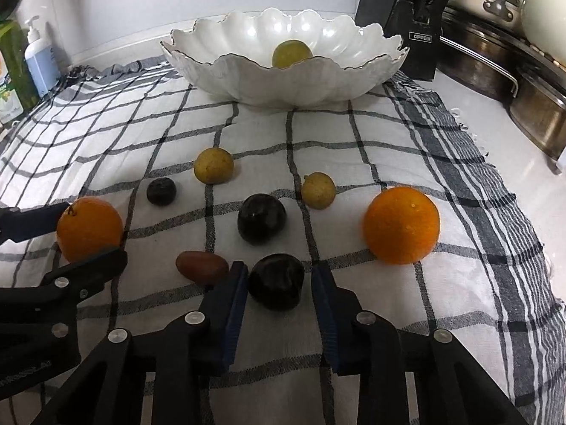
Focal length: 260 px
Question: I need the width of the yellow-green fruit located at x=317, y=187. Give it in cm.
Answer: Around 2.1 centimeters across.

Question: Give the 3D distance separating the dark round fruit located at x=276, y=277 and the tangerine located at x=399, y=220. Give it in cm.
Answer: ~6.7 centimeters

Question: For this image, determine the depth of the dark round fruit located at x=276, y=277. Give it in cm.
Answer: About 11.5 centimeters from the camera.

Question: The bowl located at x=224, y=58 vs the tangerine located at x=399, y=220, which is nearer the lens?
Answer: The tangerine, it seems.

